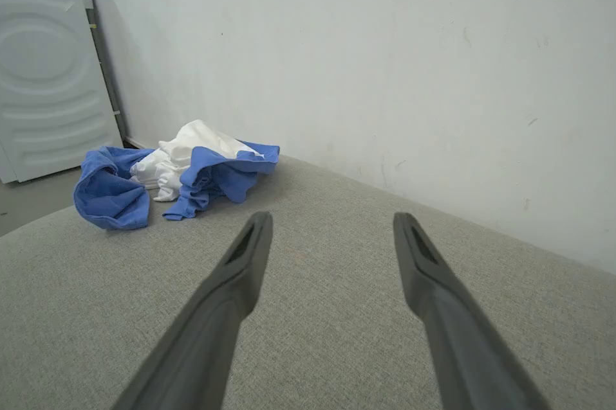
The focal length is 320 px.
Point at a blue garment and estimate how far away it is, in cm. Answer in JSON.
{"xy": [111, 200], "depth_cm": 39.8}
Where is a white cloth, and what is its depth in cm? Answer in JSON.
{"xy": [157, 171], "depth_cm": 44.4}
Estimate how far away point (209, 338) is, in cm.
6.8
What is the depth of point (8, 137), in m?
1.182
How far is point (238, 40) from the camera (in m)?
0.783
